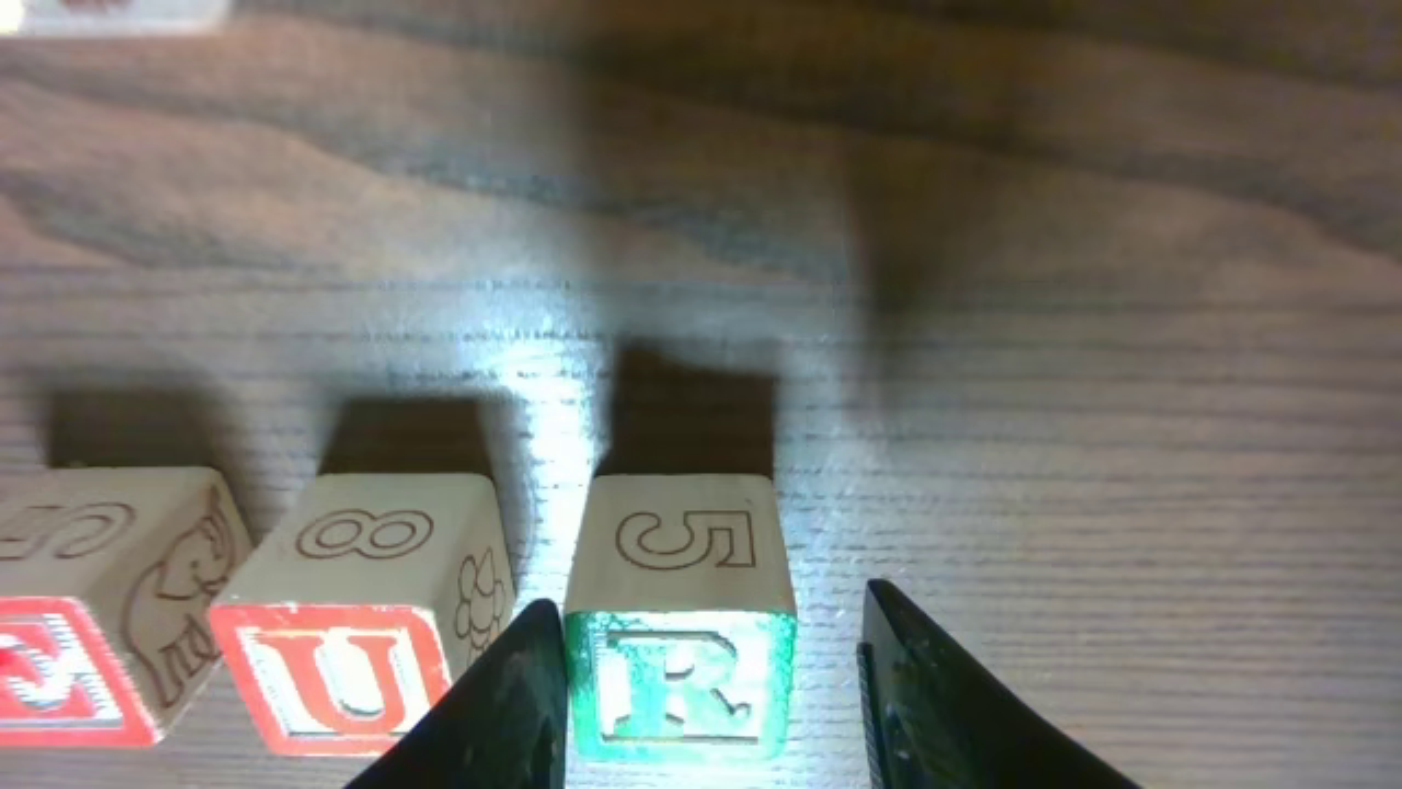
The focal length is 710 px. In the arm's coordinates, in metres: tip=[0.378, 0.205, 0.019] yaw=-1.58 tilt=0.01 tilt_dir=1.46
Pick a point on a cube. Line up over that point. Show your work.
Cube: at (680, 601)
Where the gripper would land: (692, 652)
Offset right in the picture: about -0.001 m
Offset up in the picture: about 0.009 m
Picture right, in the arm's axes = (cos(yaw), sin(yaw)) = (cos(-1.58), sin(-1.58)) = (-0.009, -1.000)
Picture up, in the arm's axes = (-sin(yaw), cos(yaw)) = (1.000, -0.009)
Move = offset right * picture right + offset up * picture up = -0.001 * (-0.009, -1.000) + 0.009 * (1.000, -0.009) = (0.009, 0.001) m
New position = tip + move = (0.378, 0.205) + (0.009, 0.001) = (0.387, 0.206) m
Distance to move = sqrt(0.009^2 + 0.001^2) = 0.009 m
Lined up already (within 0.02 m)? 0.009 < 0.02, so yes
